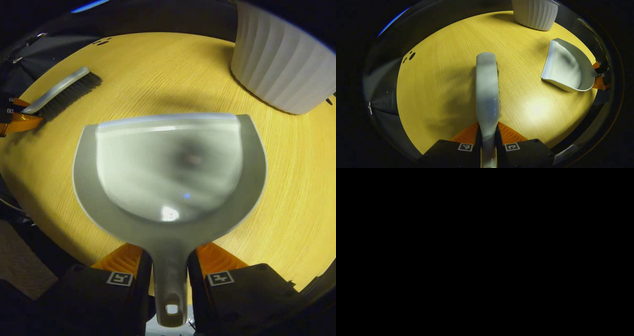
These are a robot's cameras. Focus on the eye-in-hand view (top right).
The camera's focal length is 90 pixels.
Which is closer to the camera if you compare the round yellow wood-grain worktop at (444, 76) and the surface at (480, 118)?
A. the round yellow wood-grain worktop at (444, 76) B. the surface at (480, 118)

B.

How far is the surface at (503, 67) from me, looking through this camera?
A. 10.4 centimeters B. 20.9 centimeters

B.

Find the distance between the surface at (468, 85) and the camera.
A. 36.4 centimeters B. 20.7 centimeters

B.

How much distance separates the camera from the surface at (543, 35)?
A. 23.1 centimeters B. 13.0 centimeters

A.

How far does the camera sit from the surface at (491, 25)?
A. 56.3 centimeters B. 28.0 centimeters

B.

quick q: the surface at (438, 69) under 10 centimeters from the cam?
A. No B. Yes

A.

